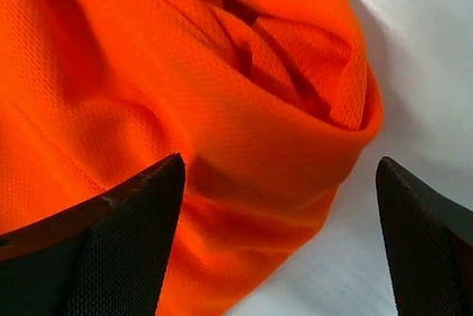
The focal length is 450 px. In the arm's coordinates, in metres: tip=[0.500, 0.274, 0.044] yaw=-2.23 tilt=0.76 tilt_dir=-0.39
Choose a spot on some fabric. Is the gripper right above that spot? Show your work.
Fabric: at (119, 20)
Where the gripper would land: (278, 165)
Error right in the picture: about -0.057 m
Error up in the picture: about 0.049 m
Picture right, in the arm's axes = (cos(yaw), sin(yaw)) = (cos(-2.23), sin(-2.23)) = (-0.612, -0.790)
Picture up, in the arm's axes = (-sin(yaw), cos(yaw)) = (0.790, -0.612)
Move = error right * picture right + error up * picture up = -0.057 * (-0.612, -0.790) + 0.049 * (0.790, -0.612) = (0.074, 0.015) m
Target = tip + move = (0.500, 0.274) + (0.074, 0.015) = (0.574, 0.289) m
Length of the move = sqrt(0.074^2 + 0.015^2) = 0.076 m
Lined up (within 0.02 m)? 0.076 >= 0.02, so no
